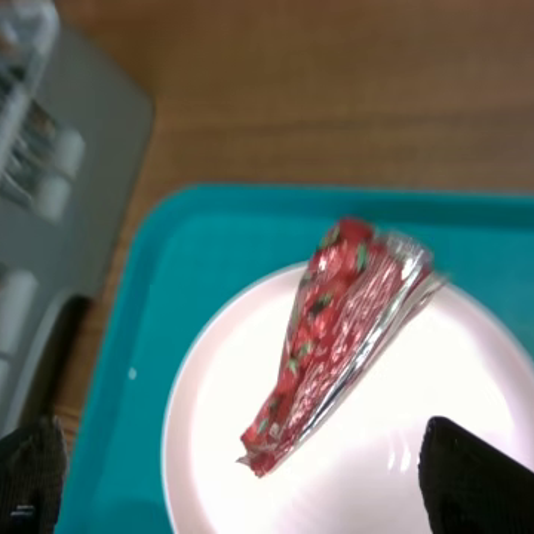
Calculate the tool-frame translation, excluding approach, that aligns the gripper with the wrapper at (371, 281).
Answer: right 60 millimeters, down 28 millimeters
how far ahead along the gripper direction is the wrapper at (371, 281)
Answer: ~129 millimeters
